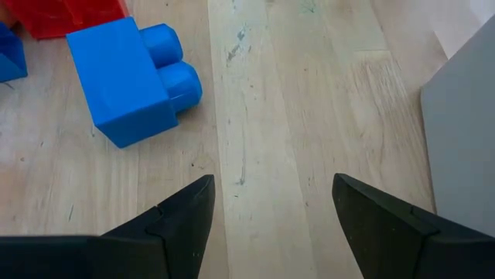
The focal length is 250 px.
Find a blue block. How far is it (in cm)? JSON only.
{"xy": [141, 85], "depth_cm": 13.3}
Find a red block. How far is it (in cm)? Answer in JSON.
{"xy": [50, 18], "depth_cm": 16.3}
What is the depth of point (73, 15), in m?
0.165
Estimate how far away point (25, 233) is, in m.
0.129
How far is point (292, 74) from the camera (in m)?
0.182
